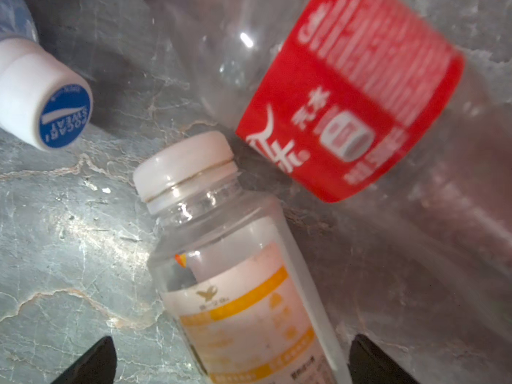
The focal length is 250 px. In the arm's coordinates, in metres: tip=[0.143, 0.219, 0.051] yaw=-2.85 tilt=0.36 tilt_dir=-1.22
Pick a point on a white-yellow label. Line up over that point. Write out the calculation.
White-yellow label: pixel (242, 314)
Spot straight below the gripper: (226, 351)
Error right in the picture ≈ 0.005 m
Error up in the picture ≈ 0.021 m
Picture right, in the arm's axes = (cos(yaw), sin(yaw)) = (cos(-2.85), sin(-2.85)) = (-0.958, -0.287)
Picture up, in the arm's axes = (-sin(yaw), cos(yaw)) = (0.287, -0.958)
Move = error right × picture right + error up × picture up = 0.005 × (-0.958, -0.287) + 0.021 × (0.287, -0.958) = (0.001, -0.022) m
Target = tip + move = (0.143, 0.219) + (0.001, -0.022) = (0.144, 0.197) m
Distance to move = √(0.001² + (-0.022)²) = 0.022 m
Lined up already (within 0.02 m)? 0.022 ≥ 0.02, so no
